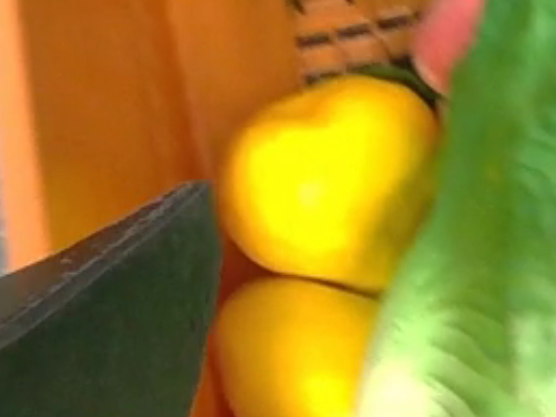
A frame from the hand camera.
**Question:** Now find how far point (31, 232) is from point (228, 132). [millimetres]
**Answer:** 154

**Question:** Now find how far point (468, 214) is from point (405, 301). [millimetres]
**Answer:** 29

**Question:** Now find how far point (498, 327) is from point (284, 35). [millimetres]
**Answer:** 203

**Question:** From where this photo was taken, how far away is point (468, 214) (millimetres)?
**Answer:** 206

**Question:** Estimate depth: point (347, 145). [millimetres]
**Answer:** 287

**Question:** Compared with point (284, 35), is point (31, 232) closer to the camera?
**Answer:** yes

